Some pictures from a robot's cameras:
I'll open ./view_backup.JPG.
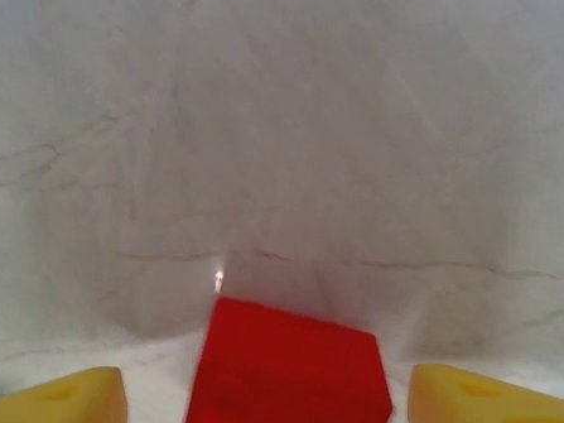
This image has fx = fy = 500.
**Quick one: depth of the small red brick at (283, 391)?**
7.8 cm

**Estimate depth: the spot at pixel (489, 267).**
9.5 cm

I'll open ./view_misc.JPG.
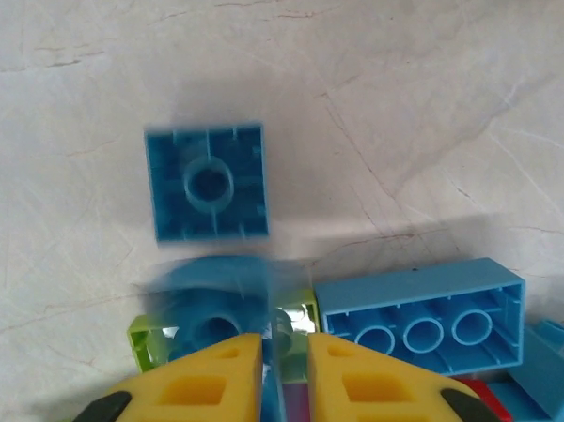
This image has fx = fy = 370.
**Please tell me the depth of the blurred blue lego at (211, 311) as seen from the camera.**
12.1 cm

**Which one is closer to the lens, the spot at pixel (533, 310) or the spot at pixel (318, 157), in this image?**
The spot at pixel (318, 157)

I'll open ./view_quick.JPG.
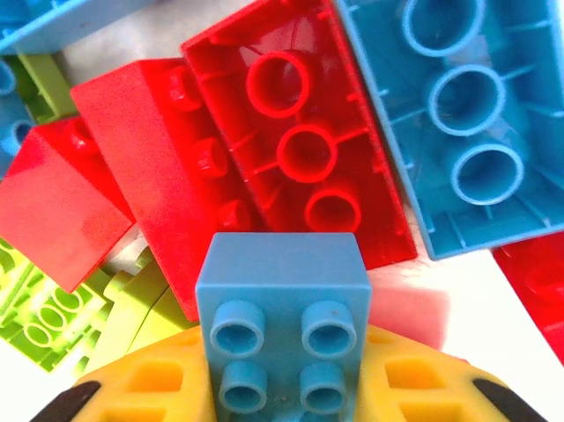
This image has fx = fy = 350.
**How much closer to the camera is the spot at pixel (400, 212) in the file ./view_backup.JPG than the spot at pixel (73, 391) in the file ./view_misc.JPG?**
5.0 cm

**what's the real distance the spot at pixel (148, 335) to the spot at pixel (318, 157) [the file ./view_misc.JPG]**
8.3 cm

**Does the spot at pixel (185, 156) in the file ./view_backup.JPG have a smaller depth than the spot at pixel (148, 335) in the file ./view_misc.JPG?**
Yes

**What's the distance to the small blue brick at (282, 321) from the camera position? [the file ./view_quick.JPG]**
6.3 cm

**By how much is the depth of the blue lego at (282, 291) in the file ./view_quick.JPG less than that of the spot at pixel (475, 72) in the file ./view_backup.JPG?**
2.1 cm

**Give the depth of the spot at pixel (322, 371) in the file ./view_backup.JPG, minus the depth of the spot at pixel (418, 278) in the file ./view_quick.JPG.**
-2.6 cm

